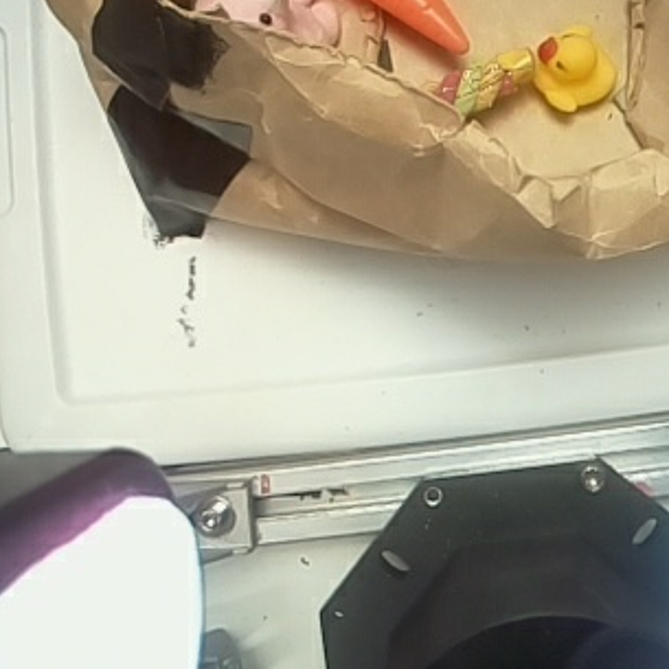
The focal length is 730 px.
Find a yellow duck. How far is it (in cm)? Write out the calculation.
Pixel: (573, 75)
Edge pixels: (549, 37), (591, 101)
Size in pixels = √((591 − 549)² + (101 − 37)²) = 77 px
Actual size ≈ 3.1 cm
Depth = focal length × actual size / size in pixels = 730 × 3.1 / 77 = 29.4 cm
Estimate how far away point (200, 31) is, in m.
0.190
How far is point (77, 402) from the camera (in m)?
0.288
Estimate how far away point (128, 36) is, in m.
0.196
